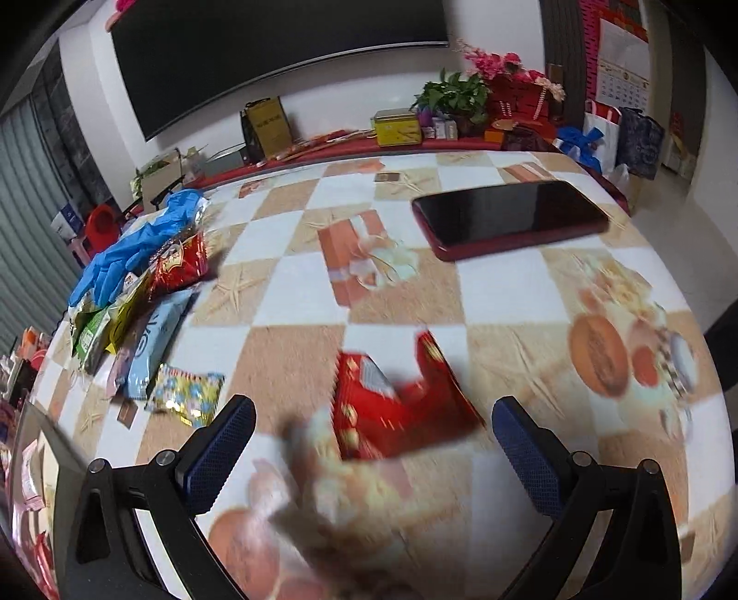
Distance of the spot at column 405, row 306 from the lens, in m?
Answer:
0.142 meters
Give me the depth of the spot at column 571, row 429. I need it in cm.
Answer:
8.8 centimeters
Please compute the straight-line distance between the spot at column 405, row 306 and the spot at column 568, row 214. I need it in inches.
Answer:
5.4 inches
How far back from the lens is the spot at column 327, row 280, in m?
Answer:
0.163 meters
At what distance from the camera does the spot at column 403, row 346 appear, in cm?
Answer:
12.8 centimeters
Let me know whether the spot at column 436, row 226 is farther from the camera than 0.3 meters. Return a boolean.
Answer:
false
